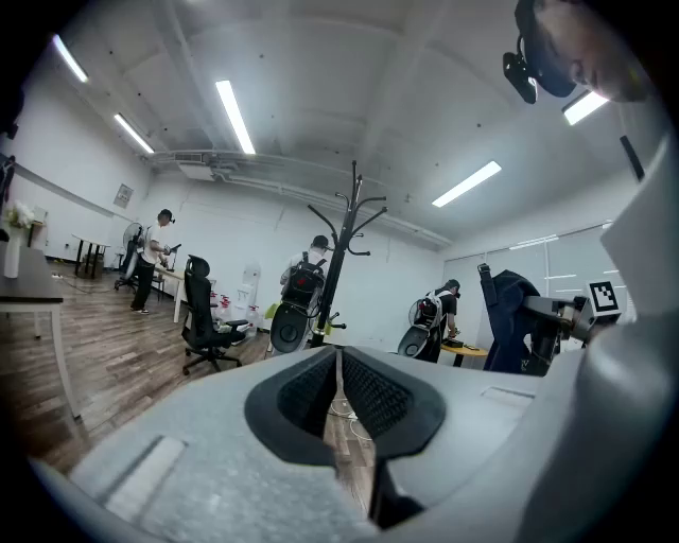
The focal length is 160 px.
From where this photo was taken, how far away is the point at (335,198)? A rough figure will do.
It's 10ft away.
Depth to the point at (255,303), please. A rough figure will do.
Around 10ft.
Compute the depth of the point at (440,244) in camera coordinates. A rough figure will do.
Around 12ft.
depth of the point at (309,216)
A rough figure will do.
The camera is 11ft from the point at (309,216).
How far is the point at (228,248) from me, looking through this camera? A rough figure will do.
It's roughly 10ft from the lens.
